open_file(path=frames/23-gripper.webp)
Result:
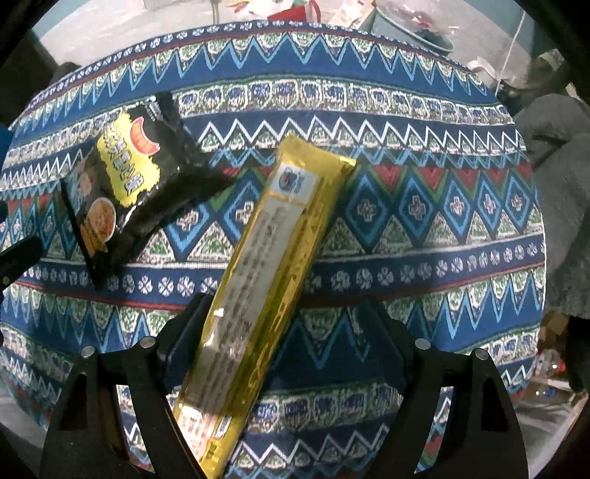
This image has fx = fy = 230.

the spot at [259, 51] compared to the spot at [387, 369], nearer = the spot at [387, 369]
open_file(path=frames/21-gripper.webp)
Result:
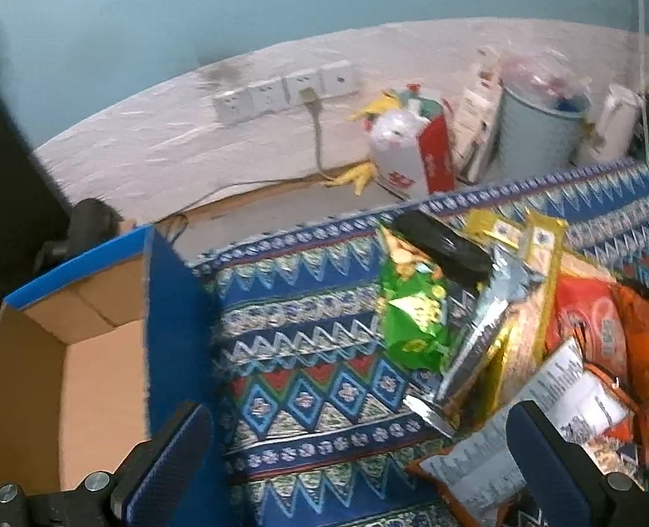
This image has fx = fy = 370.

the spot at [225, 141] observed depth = 86.6 cm
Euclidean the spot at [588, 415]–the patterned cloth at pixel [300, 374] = 22.1 cm
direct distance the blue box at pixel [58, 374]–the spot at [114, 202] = 70.0 cm
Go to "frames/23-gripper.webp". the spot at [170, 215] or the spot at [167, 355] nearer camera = the spot at [167, 355]
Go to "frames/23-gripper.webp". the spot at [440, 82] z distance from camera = 12.9 cm
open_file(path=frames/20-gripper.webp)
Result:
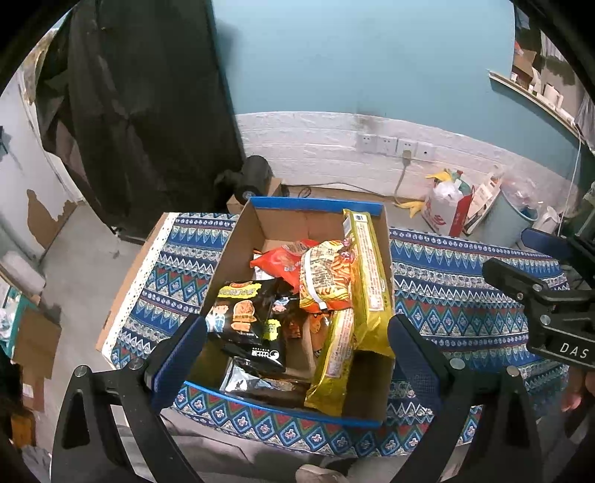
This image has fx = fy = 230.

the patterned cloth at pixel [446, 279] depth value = 36.2 cm
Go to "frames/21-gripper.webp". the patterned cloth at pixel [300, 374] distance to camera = 29.3 cm
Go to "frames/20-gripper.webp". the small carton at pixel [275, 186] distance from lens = 98.5 cm
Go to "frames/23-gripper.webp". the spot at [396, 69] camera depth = 13.1 cm
